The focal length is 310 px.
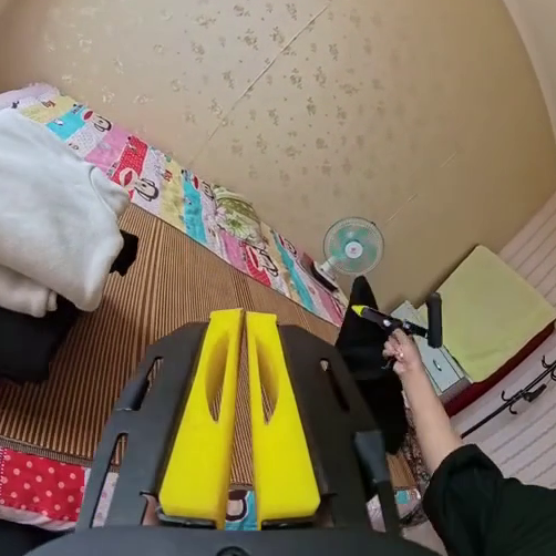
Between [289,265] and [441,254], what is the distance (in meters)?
1.841

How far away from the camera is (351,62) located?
72.56 inches

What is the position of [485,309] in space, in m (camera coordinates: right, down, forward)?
(2.035, 0.248, 2.689)

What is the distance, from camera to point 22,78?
1333mm

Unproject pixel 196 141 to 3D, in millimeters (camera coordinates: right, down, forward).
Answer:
(-509, -901, 1906)

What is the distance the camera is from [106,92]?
158.3cm

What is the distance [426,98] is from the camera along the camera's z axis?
2.080 metres

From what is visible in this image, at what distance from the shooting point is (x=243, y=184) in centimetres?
215.1

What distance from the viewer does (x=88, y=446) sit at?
0.392 metres

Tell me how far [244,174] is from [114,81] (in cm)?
105.6

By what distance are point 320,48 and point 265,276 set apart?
60.88 inches

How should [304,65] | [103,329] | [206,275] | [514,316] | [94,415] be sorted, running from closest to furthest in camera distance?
[94,415], [103,329], [206,275], [304,65], [514,316]

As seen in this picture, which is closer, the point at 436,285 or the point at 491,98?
the point at 491,98

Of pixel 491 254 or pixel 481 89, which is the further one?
pixel 491 254

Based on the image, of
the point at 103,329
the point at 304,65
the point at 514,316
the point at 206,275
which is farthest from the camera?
the point at 514,316

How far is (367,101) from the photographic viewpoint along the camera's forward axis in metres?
2.017

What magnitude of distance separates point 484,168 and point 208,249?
8.923 ft

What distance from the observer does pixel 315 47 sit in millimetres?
1744

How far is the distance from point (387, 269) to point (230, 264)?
195.2cm

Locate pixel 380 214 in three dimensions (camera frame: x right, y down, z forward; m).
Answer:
(0.864, -0.545, 2.566)

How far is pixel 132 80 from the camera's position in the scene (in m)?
1.591

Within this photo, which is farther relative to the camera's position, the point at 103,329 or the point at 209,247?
the point at 209,247

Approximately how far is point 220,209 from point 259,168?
1.598 ft
